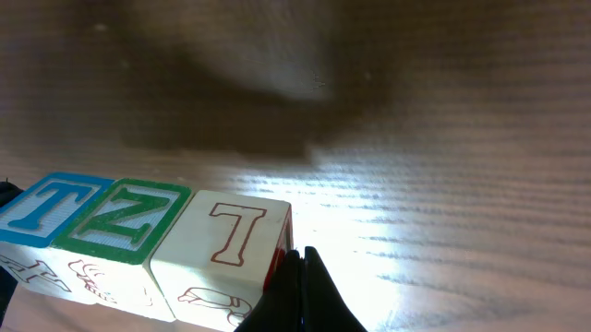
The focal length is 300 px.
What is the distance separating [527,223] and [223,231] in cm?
12.0

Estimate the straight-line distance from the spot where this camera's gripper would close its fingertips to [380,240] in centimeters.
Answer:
5.7

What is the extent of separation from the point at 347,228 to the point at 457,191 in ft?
0.158

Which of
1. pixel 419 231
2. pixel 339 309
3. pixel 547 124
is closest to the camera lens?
pixel 339 309

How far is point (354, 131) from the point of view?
12.2 centimetres

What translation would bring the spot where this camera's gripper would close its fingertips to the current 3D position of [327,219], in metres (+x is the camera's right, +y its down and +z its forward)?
(0.016, -0.010, 0.043)

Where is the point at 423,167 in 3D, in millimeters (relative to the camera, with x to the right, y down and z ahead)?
(53, 1, 121)

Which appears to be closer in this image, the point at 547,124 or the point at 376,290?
the point at 547,124

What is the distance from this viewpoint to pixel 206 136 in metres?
0.137

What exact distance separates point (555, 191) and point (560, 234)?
19 millimetres

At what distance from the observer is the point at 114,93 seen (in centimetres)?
14.0

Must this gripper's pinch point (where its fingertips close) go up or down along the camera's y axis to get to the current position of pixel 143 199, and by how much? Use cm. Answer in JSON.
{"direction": "up", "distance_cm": 2.4}

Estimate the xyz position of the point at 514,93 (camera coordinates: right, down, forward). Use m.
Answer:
(0.079, -0.025, 0.106)

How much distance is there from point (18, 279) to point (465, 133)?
0.164 m

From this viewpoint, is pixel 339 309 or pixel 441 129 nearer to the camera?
pixel 339 309

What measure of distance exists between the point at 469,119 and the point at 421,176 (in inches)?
1.10

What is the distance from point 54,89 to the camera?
14.6 centimetres

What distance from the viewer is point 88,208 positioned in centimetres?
9.1

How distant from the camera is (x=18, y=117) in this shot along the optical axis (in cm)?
15.6

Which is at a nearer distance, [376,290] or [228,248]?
[228,248]

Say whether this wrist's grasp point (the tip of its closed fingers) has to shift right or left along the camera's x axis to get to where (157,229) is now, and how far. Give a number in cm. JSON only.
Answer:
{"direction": "left", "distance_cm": 3.8}

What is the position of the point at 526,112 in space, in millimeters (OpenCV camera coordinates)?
(84, -19, 107)

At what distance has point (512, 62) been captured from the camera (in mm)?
103

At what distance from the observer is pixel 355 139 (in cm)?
12.3

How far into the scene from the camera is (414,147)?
11.9 cm

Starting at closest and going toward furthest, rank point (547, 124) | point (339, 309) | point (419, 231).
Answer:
point (339, 309), point (547, 124), point (419, 231)

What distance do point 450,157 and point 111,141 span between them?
0.156 metres
